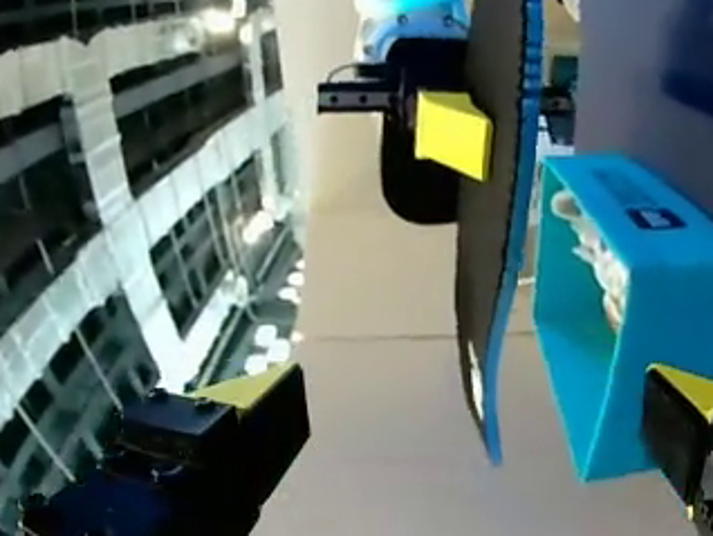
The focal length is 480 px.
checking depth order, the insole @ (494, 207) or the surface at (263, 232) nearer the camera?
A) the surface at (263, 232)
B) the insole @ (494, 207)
B) the insole @ (494, 207)
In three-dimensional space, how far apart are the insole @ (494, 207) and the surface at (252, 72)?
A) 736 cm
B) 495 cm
A) 736 cm
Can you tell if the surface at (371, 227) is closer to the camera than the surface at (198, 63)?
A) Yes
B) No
A) Yes
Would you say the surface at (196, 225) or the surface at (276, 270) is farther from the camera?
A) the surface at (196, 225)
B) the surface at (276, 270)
B) the surface at (276, 270)
